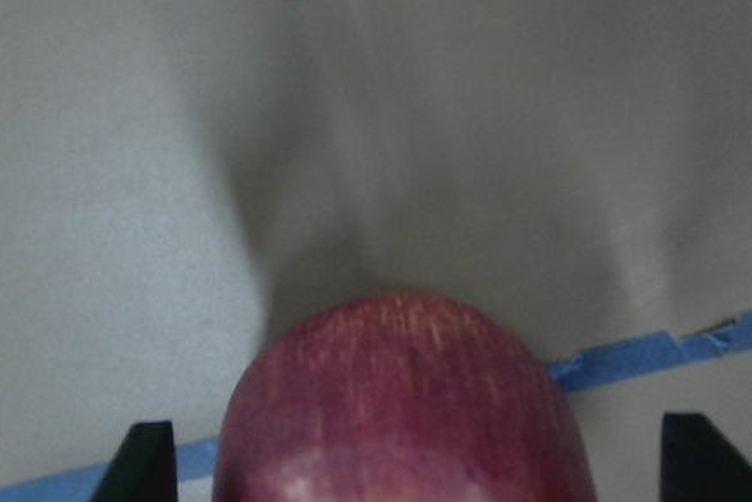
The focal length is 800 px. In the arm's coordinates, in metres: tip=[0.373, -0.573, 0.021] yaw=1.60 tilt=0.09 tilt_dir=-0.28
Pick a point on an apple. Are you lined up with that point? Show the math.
Apple: pixel (406, 440)
Where the gripper would land: (408, 380)
Gap right in the picture ≈ -0.002 m
Gap up in the picture ≈ 0.018 m (measured parallel to the ground, though from here the point appears below the landing spot)
Picture right, in the arm's axes = (cos(yaw), sin(yaw)) = (cos(1.60), sin(1.60)) = (-0.029, 1.000)
Picture up, in the arm's axes = (-sin(yaw), cos(yaw)) = (-1.000, -0.029)
Move = gap right × picture right + gap up × picture up = -0.002 × (-0.029, 1.000) + 0.018 × (-1.000, -0.029) = (-0.018, -0.003) m
New position = tip + move = (0.373, -0.573) + (-0.018, -0.003) = (0.355, -0.576) m
Length of the move = √((-0.018)² + (-0.003)²) = 0.018 m
Lined up (within 0.02 m)? 0.018 < 0.02, so yes
